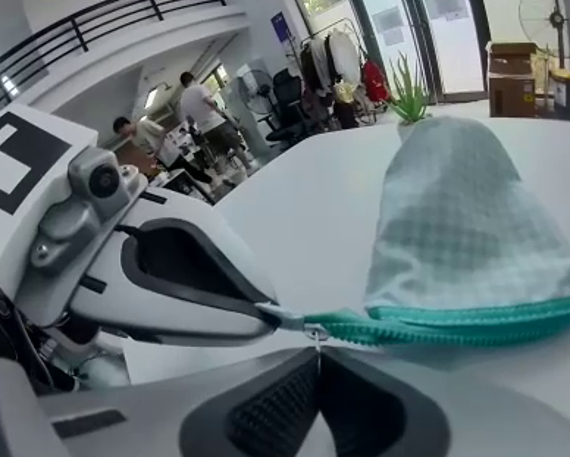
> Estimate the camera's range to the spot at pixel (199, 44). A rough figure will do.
326 cm
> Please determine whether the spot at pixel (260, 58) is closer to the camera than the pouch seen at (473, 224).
Nope
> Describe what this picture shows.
Robot grippers hold the zipper of a pale green checkered fabric pouch over a white table, with people, a clothes rack and fans in the room behind.
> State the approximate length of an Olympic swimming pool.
50 metres
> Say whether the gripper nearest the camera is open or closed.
Closed, or nearly closed
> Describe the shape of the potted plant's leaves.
The leaves are long, narrow and pointed.
